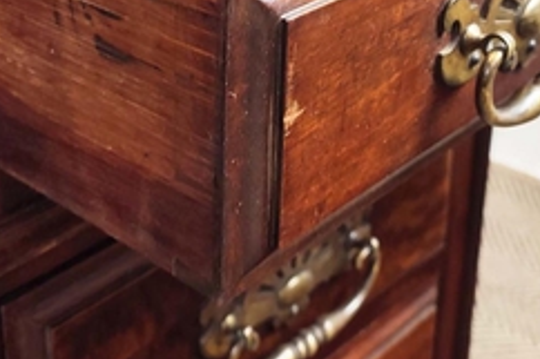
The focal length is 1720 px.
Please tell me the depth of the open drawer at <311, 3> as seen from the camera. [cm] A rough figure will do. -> 80 centimetres
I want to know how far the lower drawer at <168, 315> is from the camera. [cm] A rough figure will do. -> 108 centimetres
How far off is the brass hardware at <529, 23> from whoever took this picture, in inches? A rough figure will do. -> 38 inches
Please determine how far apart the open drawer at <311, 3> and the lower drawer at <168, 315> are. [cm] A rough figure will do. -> 35 centimetres
